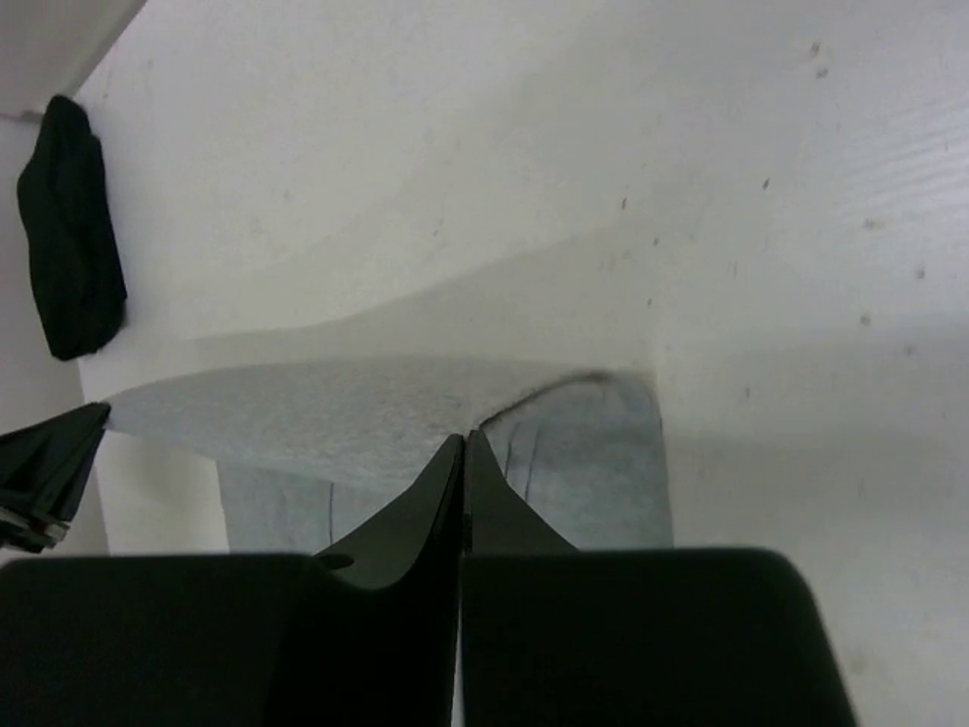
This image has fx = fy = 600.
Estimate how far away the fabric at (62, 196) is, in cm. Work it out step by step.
True size ≈ 23.4 cm
Endpoints: (47, 108), (90, 351)
Size in pixels = √((90 - 47)² + (351 - 108)²) = 247 px
Depth = focal length × true size / size in pixels = 600 × 23.4 / 247 = 56.8 cm
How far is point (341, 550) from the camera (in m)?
0.080
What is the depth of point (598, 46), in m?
0.234
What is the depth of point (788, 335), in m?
0.202
